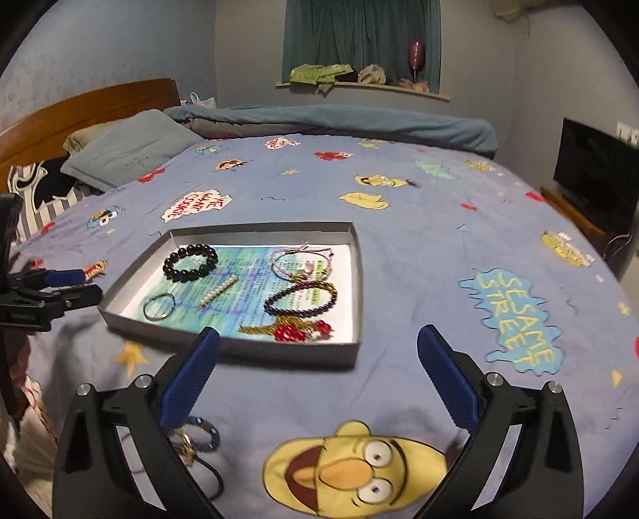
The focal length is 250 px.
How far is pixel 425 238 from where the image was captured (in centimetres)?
34.9

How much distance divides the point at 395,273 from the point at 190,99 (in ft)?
7.365

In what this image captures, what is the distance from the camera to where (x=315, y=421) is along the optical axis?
0.153 meters

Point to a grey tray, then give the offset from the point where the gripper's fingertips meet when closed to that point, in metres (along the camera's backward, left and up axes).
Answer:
[355,351], offset (-0.042, -0.028, -0.030)

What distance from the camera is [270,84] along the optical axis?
6.155 ft

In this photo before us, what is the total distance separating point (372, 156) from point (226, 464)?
0.850 metres

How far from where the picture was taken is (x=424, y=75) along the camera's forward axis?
179.9cm

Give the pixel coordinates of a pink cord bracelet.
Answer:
[301,260]

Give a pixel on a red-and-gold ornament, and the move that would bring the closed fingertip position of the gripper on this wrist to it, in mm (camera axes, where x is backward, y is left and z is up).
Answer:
[295, 331], offset (-87, 20, -27)

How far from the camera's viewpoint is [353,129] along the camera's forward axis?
1.051 m

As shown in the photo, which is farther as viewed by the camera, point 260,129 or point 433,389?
point 260,129

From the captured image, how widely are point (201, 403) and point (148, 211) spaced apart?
0.500 metres

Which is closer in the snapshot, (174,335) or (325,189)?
(174,335)

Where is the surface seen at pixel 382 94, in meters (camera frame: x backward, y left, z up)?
(-1.798, -0.607, 1.530)

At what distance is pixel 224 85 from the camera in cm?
189.5

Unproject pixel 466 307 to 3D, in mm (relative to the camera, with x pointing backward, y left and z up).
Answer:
(-234, -167, -51)

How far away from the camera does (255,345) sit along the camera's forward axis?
17.7cm

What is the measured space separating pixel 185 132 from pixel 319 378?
137.5 centimetres

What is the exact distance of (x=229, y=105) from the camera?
6.681 ft

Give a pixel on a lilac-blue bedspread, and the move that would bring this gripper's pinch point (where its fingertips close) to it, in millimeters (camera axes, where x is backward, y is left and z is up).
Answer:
[399,248], offset (-198, -115, 56)

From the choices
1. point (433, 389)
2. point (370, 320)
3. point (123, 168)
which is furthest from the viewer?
point (123, 168)
